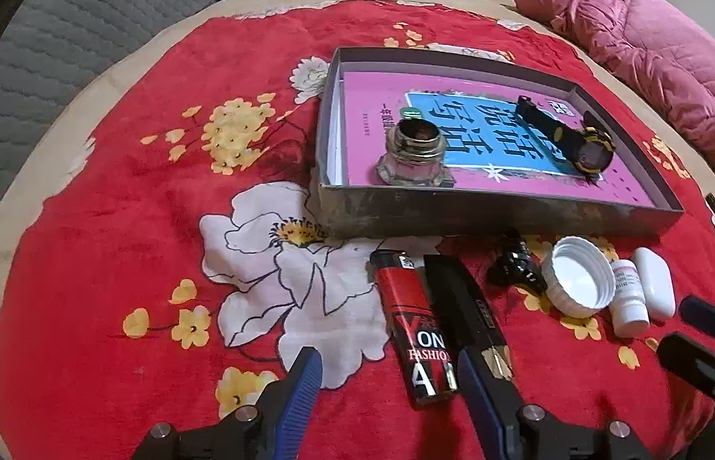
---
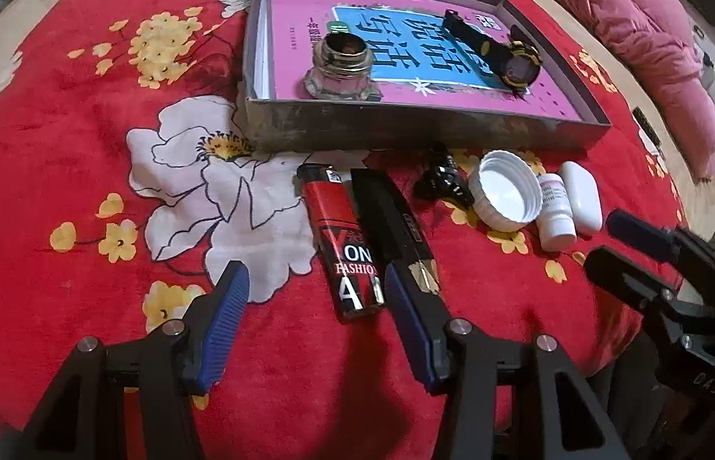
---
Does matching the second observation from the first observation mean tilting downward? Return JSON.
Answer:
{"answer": "yes"}
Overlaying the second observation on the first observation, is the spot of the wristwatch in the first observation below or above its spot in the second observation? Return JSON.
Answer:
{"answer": "below"}
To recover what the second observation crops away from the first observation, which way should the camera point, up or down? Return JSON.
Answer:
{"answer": "up"}
